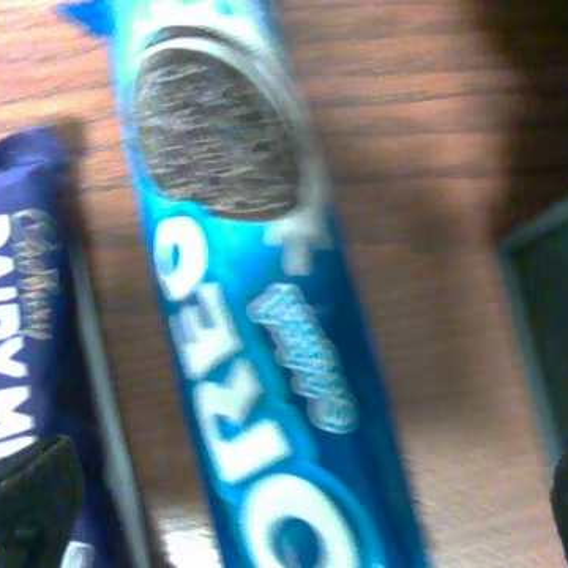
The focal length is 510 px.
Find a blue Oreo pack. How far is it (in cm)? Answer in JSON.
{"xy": [275, 362], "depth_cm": 10.5}
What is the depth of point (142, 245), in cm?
14.6
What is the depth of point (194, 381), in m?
0.108
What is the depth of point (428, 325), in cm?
14.8
